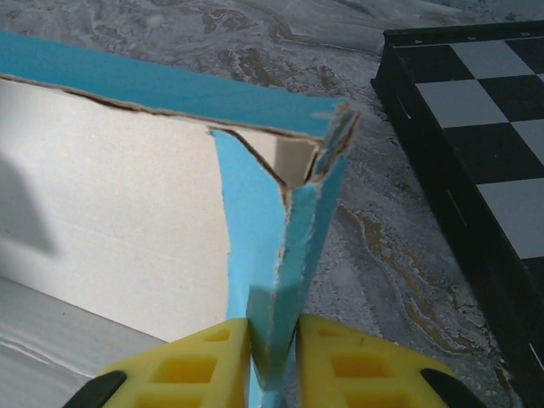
the spot at (539, 284) camera depth	5.4 inches
the spot at (446, 248) camera depth	7.6 inches
the spot at (190, 276) camera depth	4.5 inches
the spot at (348, 237) camera depth	7.7 inches
